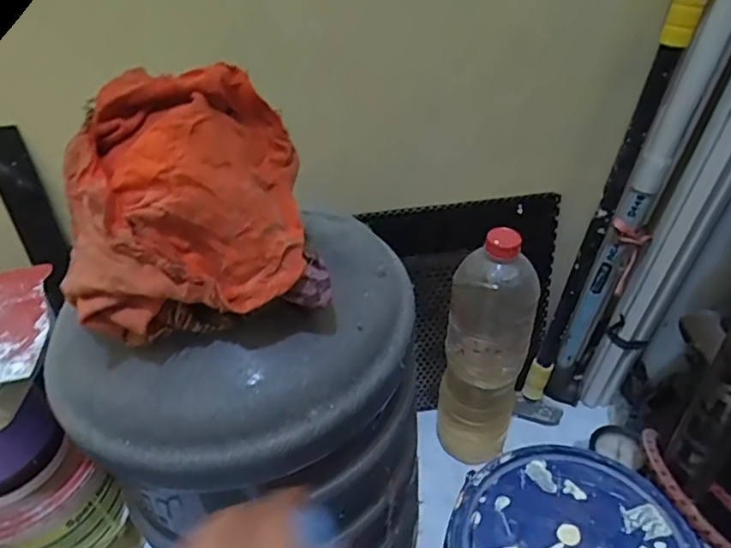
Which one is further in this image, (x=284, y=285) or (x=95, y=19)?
(x=95, y=19)

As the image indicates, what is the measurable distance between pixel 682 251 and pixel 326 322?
0.421 m

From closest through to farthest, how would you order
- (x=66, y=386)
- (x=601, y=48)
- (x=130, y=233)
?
(x=130, y=233) → (x=66, y=386) → (x=601, y=48)

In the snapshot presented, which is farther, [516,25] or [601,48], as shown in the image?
[516,25]

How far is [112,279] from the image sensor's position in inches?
11.14

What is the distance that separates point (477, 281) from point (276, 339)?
0.798ft

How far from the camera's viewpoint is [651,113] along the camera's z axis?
48.9cm

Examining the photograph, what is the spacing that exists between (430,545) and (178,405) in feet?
1.377

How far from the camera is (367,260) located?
0.389 meters

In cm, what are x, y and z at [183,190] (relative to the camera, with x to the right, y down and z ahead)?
(-9.1, -4.2, 27.3)

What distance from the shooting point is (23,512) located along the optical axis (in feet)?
1.604

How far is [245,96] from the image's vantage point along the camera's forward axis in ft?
1.007

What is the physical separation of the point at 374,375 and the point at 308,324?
0.053 metres

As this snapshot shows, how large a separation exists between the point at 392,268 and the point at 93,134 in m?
0.209

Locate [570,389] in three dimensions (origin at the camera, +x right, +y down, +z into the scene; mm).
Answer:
(268, 151, 716)

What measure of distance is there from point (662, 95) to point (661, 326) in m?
0.283

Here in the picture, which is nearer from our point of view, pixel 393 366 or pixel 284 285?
pixel 284 285

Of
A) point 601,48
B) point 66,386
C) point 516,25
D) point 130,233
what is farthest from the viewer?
point 516,25

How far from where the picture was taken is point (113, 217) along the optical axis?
278mm

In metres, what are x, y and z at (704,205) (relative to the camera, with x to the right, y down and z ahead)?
(0.328, -0.066, 0.530)

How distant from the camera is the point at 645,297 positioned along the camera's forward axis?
0.601 meters

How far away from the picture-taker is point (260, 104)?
30.9cm

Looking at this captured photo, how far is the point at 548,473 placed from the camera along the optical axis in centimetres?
44.9
